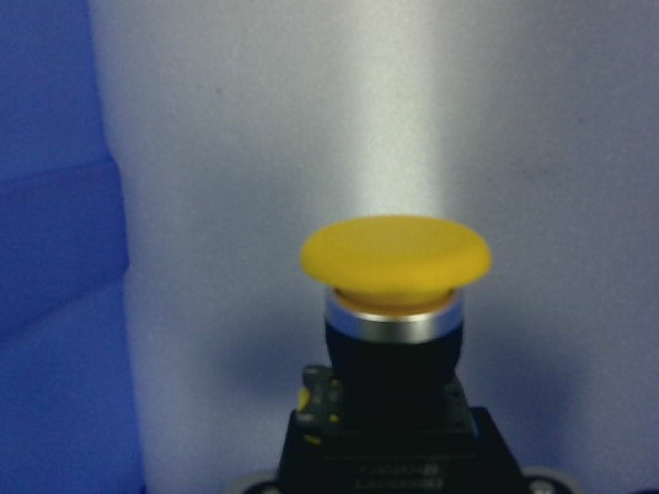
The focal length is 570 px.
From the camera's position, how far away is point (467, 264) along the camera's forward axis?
11.8 cm

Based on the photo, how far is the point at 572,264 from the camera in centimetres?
17.0

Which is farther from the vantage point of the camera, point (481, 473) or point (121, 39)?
point (121, 39)

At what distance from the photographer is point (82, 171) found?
154mm

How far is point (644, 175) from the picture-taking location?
16.3 centimetres

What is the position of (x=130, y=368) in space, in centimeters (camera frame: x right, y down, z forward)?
(-6.3, 3.8, 18.3)

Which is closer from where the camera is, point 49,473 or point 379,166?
point 49,473

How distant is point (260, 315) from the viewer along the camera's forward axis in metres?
0.179

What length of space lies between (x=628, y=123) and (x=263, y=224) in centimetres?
11.0

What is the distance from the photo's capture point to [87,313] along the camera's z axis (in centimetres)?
15.9

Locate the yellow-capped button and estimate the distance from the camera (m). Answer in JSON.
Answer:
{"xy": [394, 300], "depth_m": 0.115}

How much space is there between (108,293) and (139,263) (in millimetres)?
13

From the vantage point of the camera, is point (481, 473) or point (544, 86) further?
point (544, 86)

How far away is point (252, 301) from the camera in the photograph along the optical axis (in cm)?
17.8

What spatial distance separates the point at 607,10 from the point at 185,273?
14.4cm

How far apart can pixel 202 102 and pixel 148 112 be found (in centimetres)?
1.6

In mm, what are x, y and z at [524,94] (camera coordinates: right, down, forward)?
(55, -44, 161)

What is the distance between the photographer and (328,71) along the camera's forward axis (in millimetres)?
163
